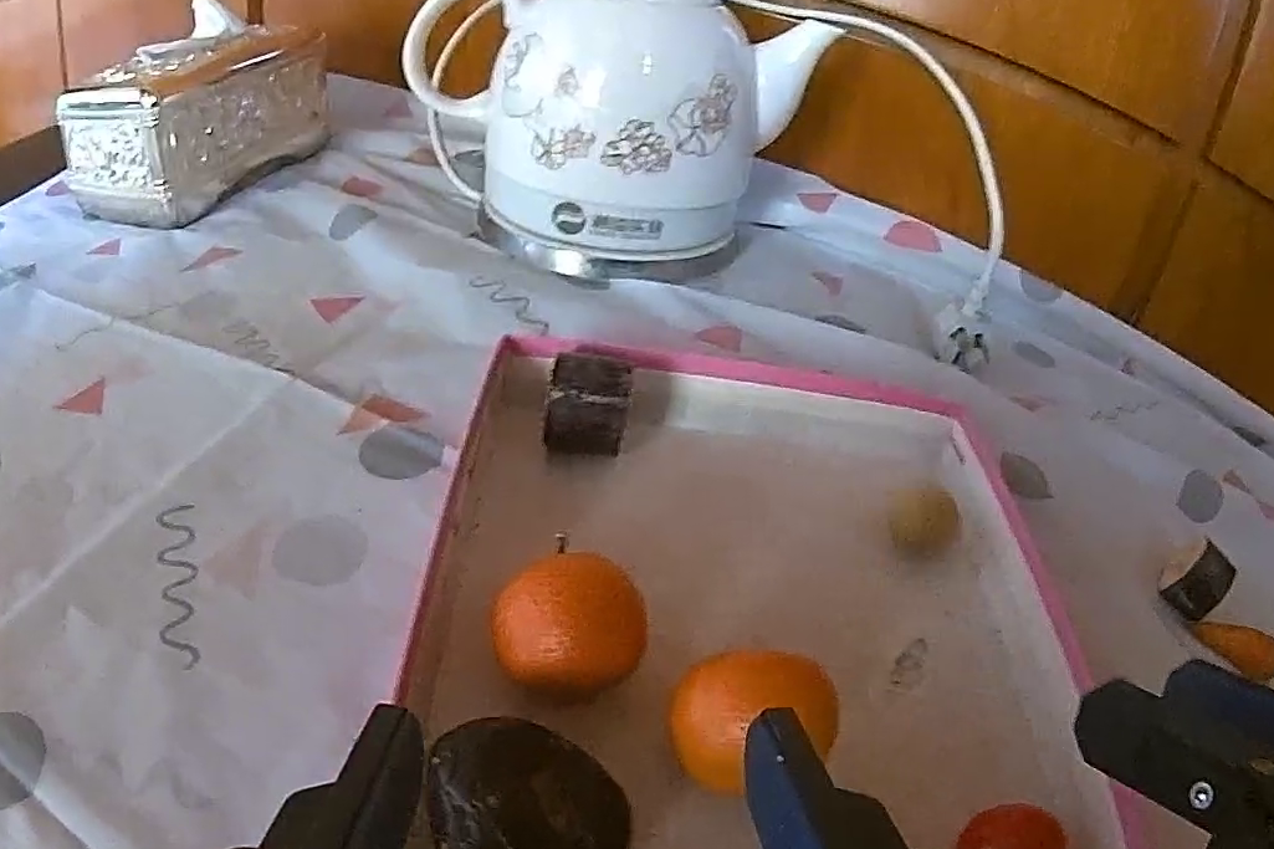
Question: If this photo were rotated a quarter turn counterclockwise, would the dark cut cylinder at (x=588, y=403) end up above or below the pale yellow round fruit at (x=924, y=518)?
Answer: Below

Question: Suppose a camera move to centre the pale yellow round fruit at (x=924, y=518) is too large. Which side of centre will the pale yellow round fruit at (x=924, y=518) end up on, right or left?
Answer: Left

